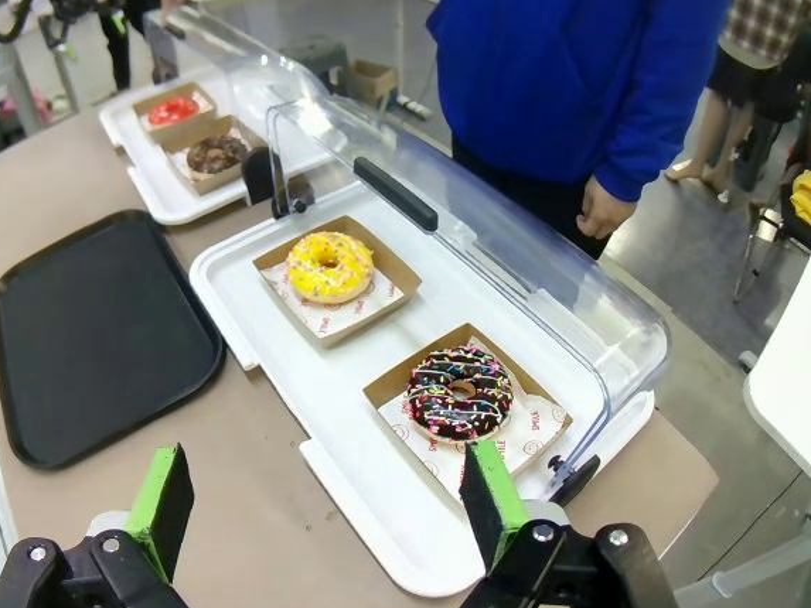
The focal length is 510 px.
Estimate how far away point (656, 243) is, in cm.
178.2
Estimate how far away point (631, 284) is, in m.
1.654
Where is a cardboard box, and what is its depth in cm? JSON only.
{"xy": [353, 317], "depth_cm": 53.3}
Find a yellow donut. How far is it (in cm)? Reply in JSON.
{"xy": [331, 265], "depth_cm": 55.7}
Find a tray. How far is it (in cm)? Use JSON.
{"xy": [105, 338], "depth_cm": 53.9}
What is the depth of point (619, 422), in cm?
42.4
